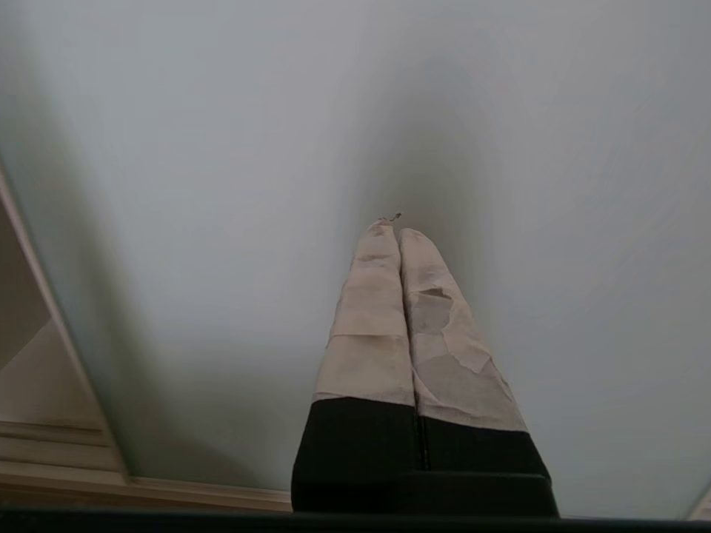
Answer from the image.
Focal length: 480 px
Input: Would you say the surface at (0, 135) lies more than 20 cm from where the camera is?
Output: yep
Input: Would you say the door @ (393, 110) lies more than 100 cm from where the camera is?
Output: nope
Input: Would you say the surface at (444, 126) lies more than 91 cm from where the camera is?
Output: nope
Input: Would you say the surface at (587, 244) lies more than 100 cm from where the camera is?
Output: nope
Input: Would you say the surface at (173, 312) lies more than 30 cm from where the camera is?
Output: yep
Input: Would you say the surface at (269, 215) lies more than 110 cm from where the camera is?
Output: nope
